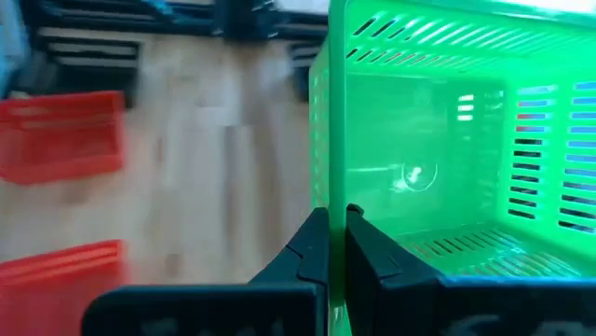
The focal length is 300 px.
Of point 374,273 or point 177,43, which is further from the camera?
point 177,43

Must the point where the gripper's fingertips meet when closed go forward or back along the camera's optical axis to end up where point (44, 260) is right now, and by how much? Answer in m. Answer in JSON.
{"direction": "forward", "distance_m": 0.214}

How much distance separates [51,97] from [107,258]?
0.805 feet

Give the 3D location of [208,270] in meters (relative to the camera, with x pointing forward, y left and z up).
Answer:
(0.396, 0.125, -0.133)

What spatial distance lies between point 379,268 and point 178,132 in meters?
0.483

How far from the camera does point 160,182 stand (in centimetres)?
44.1

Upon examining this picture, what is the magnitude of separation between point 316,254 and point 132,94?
515mm

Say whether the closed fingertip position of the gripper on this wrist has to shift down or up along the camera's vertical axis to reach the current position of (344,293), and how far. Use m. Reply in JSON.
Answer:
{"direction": "down", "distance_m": 0.018}

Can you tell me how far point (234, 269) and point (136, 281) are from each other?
0.120 meters

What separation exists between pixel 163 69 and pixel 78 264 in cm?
35.1

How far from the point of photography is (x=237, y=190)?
1.500 ft

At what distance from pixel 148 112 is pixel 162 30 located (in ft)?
0.638

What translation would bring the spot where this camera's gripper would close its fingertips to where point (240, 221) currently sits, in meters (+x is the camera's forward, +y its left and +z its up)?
(0.327, 0.100, -0.057)

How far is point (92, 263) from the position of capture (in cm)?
35.8

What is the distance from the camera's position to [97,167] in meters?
0.412

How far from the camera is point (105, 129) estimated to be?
1.519ft

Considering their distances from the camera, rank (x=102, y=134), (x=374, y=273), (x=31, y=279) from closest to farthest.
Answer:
(x=374, y=273) → (x=31, y=279) → (x=102, y=134)

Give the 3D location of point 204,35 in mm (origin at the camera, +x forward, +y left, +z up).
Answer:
(602, 198, 267)

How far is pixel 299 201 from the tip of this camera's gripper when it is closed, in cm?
36.2

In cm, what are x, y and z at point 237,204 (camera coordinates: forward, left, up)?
(44.7, 9.6, -5.3)

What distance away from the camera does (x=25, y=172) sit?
376 millimetres

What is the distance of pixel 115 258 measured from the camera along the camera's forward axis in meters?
0.362

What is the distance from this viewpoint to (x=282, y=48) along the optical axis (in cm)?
63.2

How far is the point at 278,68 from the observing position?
0.599m

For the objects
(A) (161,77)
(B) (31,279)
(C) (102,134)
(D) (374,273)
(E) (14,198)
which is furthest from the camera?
(A) (161,77)

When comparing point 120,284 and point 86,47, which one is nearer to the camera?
point 120,284

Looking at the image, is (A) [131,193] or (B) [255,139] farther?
(B) [255,139]
